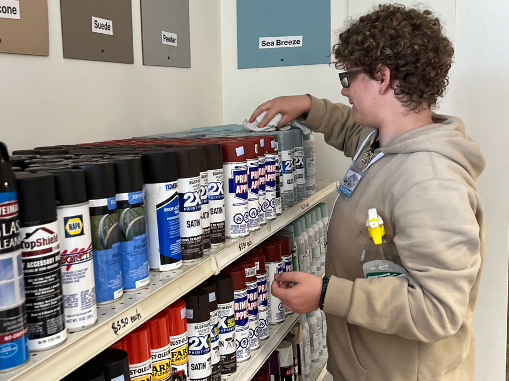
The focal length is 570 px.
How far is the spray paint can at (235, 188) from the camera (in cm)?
141.3
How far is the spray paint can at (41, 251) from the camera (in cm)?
74.3
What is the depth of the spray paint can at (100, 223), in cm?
91.2
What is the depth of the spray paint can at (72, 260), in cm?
81.5
